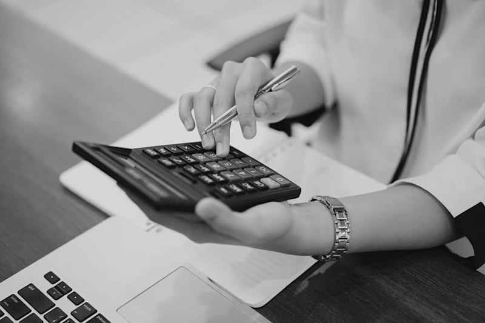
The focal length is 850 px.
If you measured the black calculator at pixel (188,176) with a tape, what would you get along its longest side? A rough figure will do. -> approx. 0.18 metres
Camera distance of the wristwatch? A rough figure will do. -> approx. 0.71 metres
